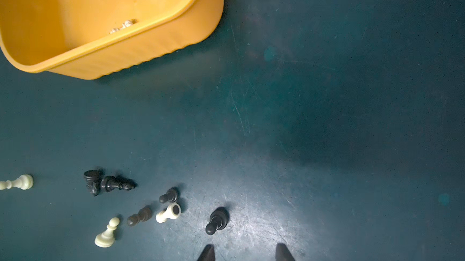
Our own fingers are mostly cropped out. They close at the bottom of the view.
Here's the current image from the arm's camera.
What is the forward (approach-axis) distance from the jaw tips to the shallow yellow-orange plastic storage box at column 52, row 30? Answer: Around 20.3 cm forward.
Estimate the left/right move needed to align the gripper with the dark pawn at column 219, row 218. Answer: For the dark pawn at column 219, row 218: 2.4 cm left.
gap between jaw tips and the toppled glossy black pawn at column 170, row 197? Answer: About 15.1 cm straight-line.
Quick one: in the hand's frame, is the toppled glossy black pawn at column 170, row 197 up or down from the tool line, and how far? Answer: Go 5.5 cm down.
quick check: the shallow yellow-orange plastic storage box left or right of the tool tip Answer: Left.
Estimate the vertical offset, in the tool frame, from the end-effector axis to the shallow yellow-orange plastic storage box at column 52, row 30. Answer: Go 11.5 cm up.
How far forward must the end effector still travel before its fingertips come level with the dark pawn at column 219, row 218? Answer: That'd be 9.1 cm.
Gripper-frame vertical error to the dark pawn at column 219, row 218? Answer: Move the gripper 6.6 cm down.
